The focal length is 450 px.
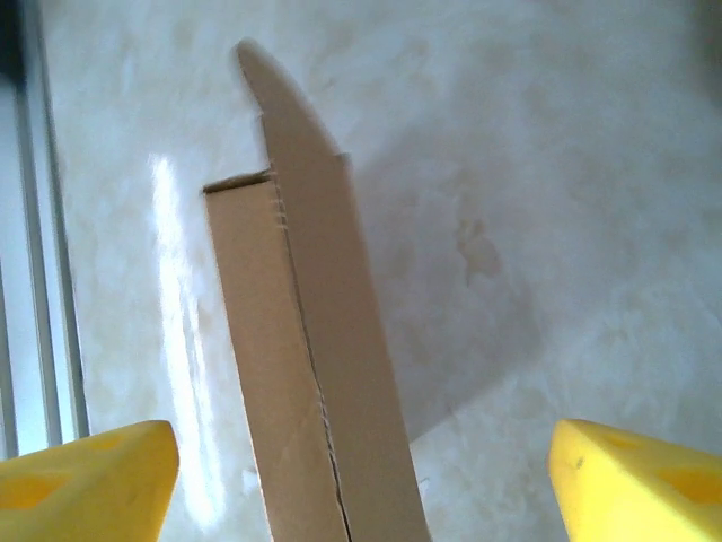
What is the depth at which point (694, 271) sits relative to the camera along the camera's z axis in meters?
0.30

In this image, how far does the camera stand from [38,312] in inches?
11.79

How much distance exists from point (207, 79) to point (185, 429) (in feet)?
0.79

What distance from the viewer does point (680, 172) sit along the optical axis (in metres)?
0.30

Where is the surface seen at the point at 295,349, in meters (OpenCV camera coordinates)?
(-0.022, 0.024, 0.145)

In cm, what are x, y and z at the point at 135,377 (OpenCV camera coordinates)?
(-15.1, 6.8, 29.5)

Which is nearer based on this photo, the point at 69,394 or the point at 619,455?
the point at 619,455

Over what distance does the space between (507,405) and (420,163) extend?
0.17 m

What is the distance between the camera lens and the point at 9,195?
303 millimetres

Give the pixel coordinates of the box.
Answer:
[316, 373]

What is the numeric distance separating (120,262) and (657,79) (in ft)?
1.29

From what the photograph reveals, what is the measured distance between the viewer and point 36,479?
7.0 cm

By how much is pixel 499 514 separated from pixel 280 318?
23.6 cm

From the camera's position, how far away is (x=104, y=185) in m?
0.30

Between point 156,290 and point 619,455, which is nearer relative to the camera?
point 619,455

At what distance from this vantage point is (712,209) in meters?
0.30

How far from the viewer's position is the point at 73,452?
0.07 meters

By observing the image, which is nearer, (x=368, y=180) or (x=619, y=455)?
(x=619, y=455)
